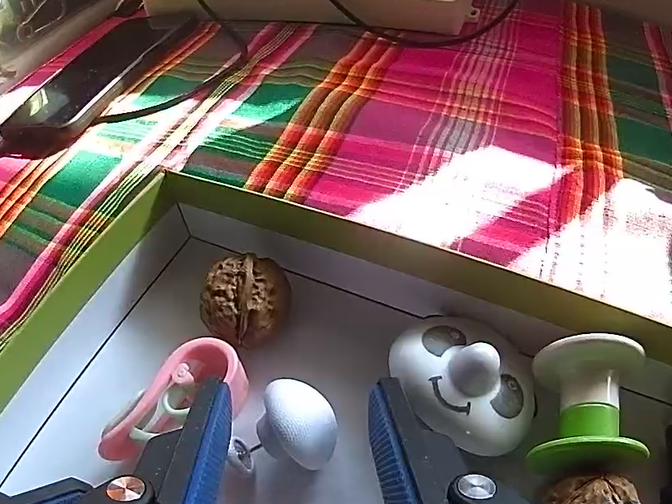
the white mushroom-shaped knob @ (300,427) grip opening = 2cm
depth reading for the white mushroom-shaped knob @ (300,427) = 12cm
